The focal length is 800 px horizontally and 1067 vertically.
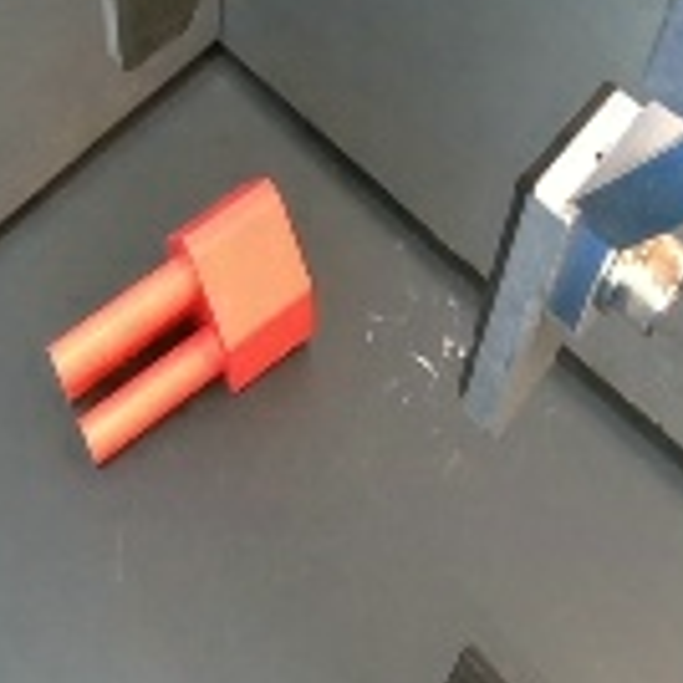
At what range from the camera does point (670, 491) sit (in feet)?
1.087

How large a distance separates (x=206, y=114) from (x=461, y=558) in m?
0.213

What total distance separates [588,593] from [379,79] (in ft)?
0.640

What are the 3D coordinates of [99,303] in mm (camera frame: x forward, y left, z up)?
(350, 109, 13)

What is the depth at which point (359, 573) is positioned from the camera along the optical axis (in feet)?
0.997

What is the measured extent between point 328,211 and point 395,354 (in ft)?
0.223

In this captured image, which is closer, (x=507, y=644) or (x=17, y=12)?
(x=507, y=644)

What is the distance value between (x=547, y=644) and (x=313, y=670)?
86 mm

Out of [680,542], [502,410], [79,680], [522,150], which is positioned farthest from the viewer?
[522,150]

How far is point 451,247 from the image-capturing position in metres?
0.368

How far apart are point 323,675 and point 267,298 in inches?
4.31

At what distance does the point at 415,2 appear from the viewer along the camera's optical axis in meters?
0.375

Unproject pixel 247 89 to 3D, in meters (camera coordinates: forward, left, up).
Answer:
(0.419, 0.050, 0.100)

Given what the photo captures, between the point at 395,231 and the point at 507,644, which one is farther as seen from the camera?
the point at 395,231

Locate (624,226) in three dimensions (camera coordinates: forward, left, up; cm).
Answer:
(11.0, -3.7, 1.1)

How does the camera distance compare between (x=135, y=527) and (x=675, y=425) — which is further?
(x=675, y=425)

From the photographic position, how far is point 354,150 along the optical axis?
15.27 inches

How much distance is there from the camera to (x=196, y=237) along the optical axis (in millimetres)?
306

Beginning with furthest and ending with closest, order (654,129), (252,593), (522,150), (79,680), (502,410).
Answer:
1. (522,150)
2. (252,593)
3. (79,680)
4. (502,410)
5. (654,129)

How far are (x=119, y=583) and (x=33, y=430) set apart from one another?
0.065 m

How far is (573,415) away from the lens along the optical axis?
1.128ft

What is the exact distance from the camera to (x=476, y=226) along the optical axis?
1.189ft

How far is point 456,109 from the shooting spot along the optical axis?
0.367m
